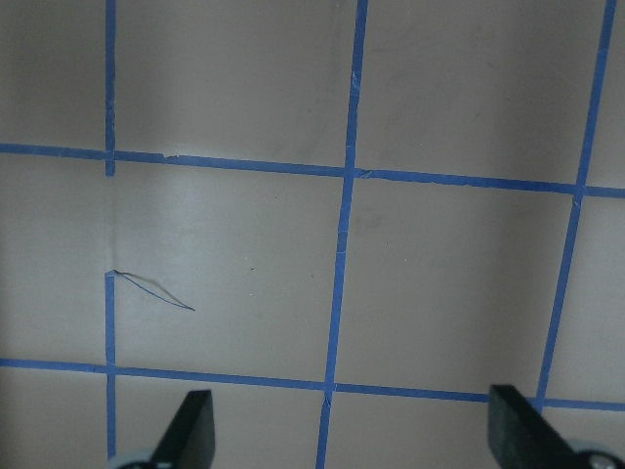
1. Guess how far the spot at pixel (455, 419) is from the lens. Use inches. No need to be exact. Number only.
20
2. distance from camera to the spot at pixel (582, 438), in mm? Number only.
518
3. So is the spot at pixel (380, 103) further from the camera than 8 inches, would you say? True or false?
true
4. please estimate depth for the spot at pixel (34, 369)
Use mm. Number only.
509
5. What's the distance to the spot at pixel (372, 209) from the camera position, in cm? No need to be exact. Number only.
47
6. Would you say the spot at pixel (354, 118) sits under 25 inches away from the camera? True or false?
true
